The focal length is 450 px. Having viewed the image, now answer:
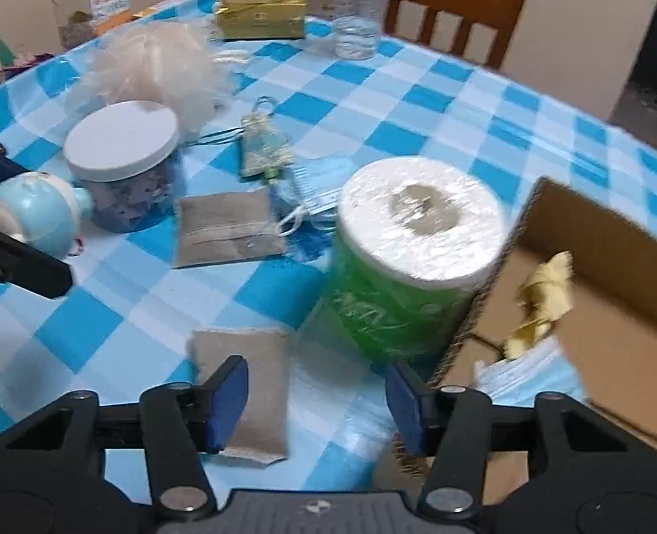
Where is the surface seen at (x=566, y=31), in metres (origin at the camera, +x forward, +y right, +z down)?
(1.623, 1.077, -1.057)

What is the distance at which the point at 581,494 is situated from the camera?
2.07 inches

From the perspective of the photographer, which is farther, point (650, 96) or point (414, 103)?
point (650, 96)

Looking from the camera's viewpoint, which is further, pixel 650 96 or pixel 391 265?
pixel 650 96

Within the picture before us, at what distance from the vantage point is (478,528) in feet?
0.17

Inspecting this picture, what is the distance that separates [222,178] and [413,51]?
40.1 cm

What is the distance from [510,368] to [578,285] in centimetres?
14.7

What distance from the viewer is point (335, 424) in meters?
0.27

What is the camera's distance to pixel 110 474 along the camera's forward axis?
231 millimetres

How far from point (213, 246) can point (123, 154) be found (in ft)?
0.33

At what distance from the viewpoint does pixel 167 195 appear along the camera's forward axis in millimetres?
353

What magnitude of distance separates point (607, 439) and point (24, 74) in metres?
0.64

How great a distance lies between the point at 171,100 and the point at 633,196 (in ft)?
1.71

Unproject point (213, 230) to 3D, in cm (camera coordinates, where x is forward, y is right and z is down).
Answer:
(34.0, -8.9, -2.8)

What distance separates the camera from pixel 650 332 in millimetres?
313

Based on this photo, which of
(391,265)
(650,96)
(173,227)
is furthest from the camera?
(650,96)

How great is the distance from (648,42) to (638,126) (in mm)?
1170

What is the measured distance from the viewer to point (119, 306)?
0.31 metres

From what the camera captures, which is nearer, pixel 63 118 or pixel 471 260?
pixel 471 260

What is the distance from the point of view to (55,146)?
0.42 meters

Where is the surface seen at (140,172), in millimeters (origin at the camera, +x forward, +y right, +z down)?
(314, -141, -71)

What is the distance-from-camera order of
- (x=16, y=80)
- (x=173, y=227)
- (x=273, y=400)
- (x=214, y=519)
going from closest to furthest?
(x=214, y=519), (x=273, y=400), (x=173, y=227), (x=16, y=80)

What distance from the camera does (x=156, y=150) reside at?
31.5 cm
